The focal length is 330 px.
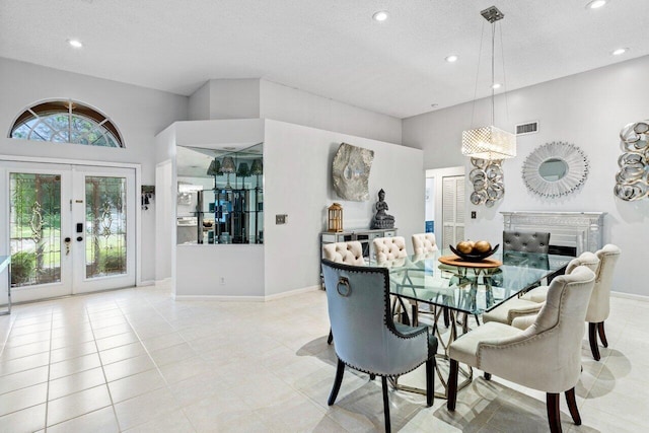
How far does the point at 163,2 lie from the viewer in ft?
10.6

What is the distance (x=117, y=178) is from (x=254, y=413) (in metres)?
4.70

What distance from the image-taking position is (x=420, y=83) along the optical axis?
5.40 meters

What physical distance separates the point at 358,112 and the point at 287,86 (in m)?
1.74

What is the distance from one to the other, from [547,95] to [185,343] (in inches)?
244

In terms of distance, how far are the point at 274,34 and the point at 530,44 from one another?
10.2 feet

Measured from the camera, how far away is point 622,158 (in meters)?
4.60

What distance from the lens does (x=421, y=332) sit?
6.75ft

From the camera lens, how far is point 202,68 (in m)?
4.75

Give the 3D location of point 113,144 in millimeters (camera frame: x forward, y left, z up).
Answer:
(5301, 3361, 1145)

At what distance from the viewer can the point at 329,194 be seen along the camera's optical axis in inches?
213

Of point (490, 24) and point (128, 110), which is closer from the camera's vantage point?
point (490, 24)

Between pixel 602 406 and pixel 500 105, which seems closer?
pixel 602 406

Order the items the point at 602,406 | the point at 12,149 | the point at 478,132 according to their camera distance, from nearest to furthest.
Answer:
1. the point at 602,406
2. the point at 478,132
3. the point at 12,149

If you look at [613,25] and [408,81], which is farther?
[408,81]

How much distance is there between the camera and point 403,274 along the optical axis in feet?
9.70

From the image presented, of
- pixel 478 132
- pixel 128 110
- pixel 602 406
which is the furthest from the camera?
pixel 128 110

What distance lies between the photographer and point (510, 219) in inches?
221

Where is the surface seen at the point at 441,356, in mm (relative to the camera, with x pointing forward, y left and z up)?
(2838, -997, -1191)

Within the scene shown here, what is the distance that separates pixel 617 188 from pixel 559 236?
0.97m

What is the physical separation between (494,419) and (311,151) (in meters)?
4.03

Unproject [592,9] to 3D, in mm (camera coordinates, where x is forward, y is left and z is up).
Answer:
(3326, -2676, 2064)

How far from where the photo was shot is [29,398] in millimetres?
2322
